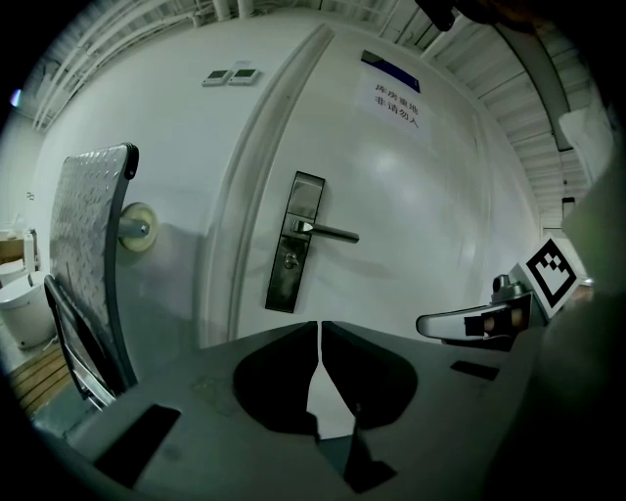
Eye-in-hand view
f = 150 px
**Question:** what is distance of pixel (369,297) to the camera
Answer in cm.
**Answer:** 37 centimetres from the camera.

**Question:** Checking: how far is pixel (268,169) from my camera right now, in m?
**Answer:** It's 0.31 metres away.

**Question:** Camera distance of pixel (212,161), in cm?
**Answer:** It's about 30 centimetres away.

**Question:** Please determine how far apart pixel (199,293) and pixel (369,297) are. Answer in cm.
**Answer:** It's about 44 centimetres.

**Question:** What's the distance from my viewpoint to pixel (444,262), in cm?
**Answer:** 42 centimetres.

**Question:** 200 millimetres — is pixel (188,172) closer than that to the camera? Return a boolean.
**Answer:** False

